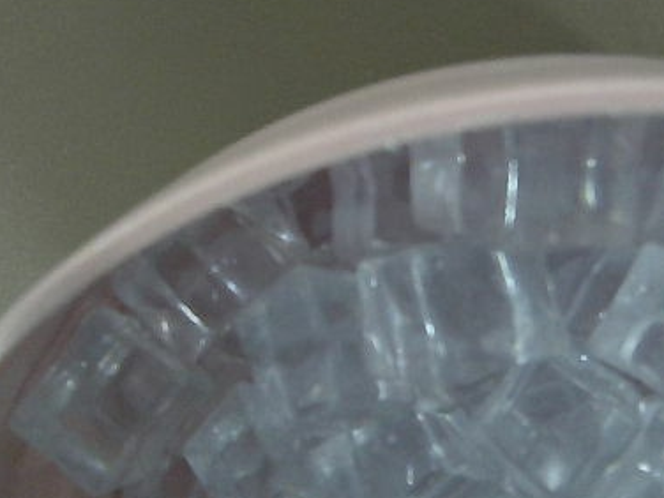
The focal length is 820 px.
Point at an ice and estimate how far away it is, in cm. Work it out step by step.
Position in the image: (112, 410)
Opposite edges: (64, 472), (159, 347)
Size in the image = sqrt((159 - 64)^2 + (472 - 347)^2) = 157 px
Actual size: about 2.5 cm
Distance from the camera = focal length * actual size / size in the image = 820 * 2.5 / 157 = 13.1 cm
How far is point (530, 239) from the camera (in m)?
0.122
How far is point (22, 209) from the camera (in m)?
0.201
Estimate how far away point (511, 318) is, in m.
0.129
